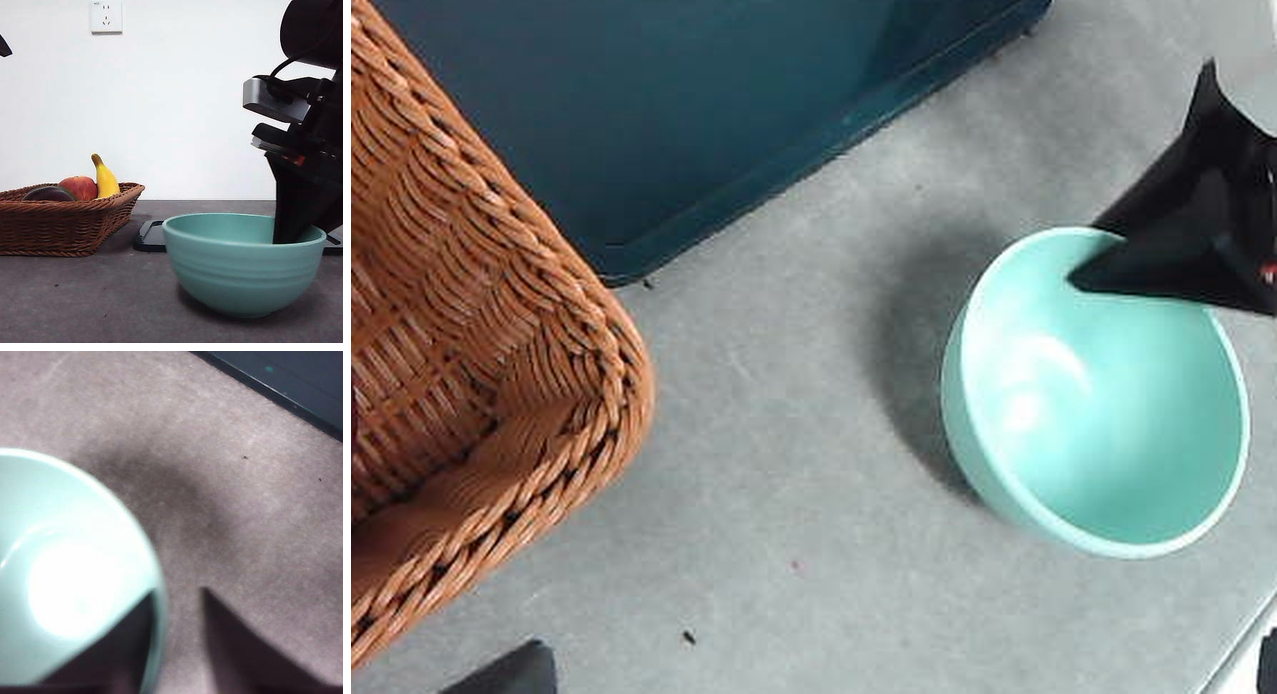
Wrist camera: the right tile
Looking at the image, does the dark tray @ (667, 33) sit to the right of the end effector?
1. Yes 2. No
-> 2
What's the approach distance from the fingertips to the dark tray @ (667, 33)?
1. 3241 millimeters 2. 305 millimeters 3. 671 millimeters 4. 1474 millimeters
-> 2
